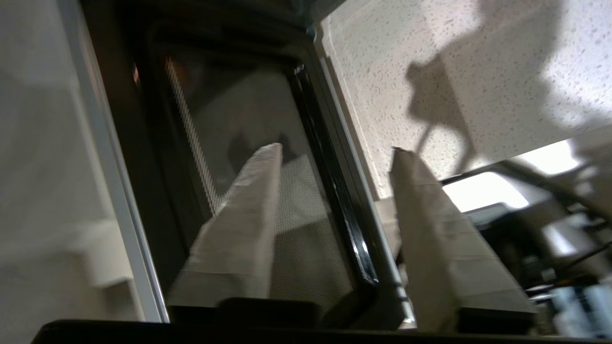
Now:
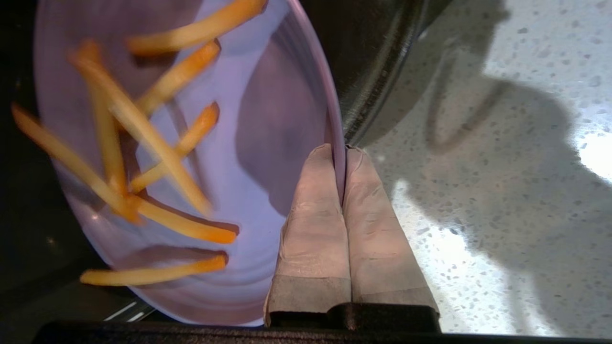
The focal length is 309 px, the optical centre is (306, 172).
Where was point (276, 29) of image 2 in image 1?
out of view
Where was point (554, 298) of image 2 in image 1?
[507, 53]
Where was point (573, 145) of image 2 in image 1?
out of view
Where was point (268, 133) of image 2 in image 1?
out of view
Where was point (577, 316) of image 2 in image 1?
[516, 64]
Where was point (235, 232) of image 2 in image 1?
out of view
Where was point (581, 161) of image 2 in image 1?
out of view
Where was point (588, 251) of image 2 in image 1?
[536, 16]
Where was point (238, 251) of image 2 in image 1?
out of view
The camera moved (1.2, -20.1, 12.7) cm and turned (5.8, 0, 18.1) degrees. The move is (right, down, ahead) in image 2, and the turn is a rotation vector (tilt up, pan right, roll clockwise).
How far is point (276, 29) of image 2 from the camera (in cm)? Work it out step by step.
Match in image 1: out of view, so can't triangulate
Estimated depth ≈ 14.2 cm
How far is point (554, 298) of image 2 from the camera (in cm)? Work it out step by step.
Match in image 1: (507, 53)
Lens distortion: small
With the camera's turn undone = (507, 53) rotated by (-5.8, 0, -18.1) degrees = (458, 34)
Shift in y = 34 - 298 = -264 px
Pixels from centre = 34 - 172 = -138 px
Depth = (focal length · move down - pixels from centre · move ahead) / shift = (309 · (-20.1) - (-138) · 12.7) / (-264) = (-6210.9 - (-1752.6)) / (-264) = -4458.3 / (-264) = 16.9 cm
